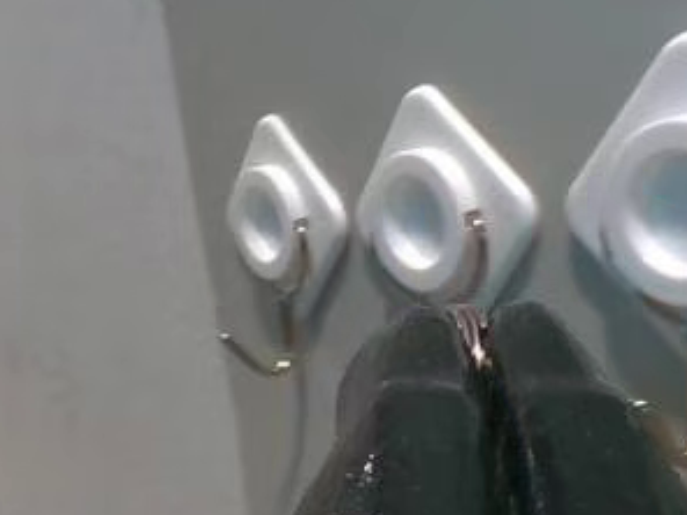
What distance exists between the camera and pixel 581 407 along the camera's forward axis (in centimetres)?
7.3

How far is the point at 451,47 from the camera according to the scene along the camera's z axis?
0.578ft

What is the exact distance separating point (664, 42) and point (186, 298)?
189mm

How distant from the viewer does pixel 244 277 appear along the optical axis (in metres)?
0.258

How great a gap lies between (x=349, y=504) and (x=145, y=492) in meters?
0.309

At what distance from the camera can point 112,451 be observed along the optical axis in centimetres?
38.0

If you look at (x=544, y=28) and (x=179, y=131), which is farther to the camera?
(x=179, y=131)

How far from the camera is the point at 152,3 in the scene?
280 millimetres

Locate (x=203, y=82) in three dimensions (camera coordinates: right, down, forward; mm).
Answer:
(-39, -48, 261)

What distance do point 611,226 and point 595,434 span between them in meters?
0.080

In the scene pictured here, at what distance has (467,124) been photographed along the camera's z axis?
0.571ft

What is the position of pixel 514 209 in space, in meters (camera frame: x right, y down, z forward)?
(0.030, -0.008, 0.163)

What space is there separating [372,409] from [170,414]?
0.856 ft

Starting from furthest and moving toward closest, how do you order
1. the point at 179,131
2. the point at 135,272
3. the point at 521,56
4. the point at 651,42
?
1. the point at 135,272
2. the point at 179,131
3. the point at 521,56
4. the point at 651,42

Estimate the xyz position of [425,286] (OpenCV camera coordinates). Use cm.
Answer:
(1.6, 0.6, 18.0)

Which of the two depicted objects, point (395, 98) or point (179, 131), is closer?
point (395, 98)

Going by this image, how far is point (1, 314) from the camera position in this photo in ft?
1.543

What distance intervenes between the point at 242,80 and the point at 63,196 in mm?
152

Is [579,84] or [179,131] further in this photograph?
[179,131]

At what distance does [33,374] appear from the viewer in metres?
0.448

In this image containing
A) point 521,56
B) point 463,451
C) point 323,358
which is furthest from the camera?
point 323,358

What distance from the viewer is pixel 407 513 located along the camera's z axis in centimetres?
6.3

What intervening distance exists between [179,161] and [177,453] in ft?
0.345
